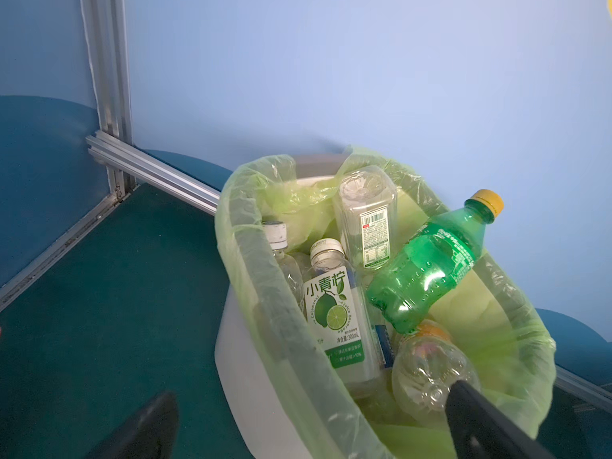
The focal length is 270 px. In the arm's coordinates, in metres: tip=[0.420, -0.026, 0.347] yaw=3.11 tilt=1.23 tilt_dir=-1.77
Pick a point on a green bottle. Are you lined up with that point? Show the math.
Green bottle: pixel (423, 271)
Going straight down, the gripper lands: below the picture
Gap right in the picture: about 0.146 m
Gap up in the picture: about 0.124 m
Picture right, in the arm's axes = (cos(yaw), sin(yaw)) = (cos(3.11), sin(3.11)) = (-1.000, 0.032)
Picture up, in the arm's axes = (-sin(yaw), cos(yaw)) = (-0.032, -1.000)
Move = gap right * picture right + gap up * picture up = 0.146 * (-1.000, 0.032) + 0.124 * (-0.032, -1.000) = (-0.150, -0.119) m
Goal = tip + move = (0.420, -0.026) + (-0.150, -0.119) = (0.270, -0.145) m
Length of the move = sqrt((-0.150)^2 + (-0.119)^2) = 0.191 m
Lined up (within 0.02 m)? 0.191 >= 0.02, so no
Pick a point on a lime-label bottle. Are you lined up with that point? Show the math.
Lime-label bottle: pixel (334, 312)
Going straight down, the gripper lands: below the picture
Gap right in the picture: about 0.082 m
Gap up in the picture: about 0.100 m
Picture right, in the arm's axes = (cos(yaw), sin(yaw)) = (cos(3.11), sin(3.11)) = (-1.000, 0.032)
Picture up, in the arm's axes = (-sin(yaw), cos(yaw)) = (-0.032, -1.000)
Move = gap right * picture right + gap up * picture up = 0.082 * (-1.000, 0.032) + 0.100 * (-0.032, -1.000) = (-0.085, -0.097) m
Goal = tip + move = (0.420, -0.026) + (-0.085, -0.097) = (0.335, -0.123) m
Length of the move = sqrt((-0.085)^2 + (-0.097)^2) = 0.129 m
Lined up (within 0.02 m)? 0.129 >= 0.02, so no
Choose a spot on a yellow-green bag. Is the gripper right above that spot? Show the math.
Yellow-green bag: pixel (518, 354)
Going straight down, the gripper lands: below the picture
Gap right in the picture: about 0.226 m
Gap up in the picture: about 0.060 m
Picture right, in the arm's axes = (cos(yaw), sin(yaw)) = (cos(3.11), sin(3.11)) = (-1.000, 0.032)
Picture up, in the arm's axes = (-sin(yaw), cos(yaw)) = (-0.032, -1.000)
Move = gap right * picture right + gap up * picture up = 0.226 * (-1.000, 0.032) + 0.060 * (-0.032, -1.000) = (-0.228, -0.053) m
Goal = tip + move = (0.420, -0.026) + (-0.228, -0.053) = (0.192, -0.079) m
Length of the move = sqrt((-0.228)^2 + (-0.053)^2) = 0.234 m
Lined up (within 0.02 m)? 0.234 >= 0.02, so no
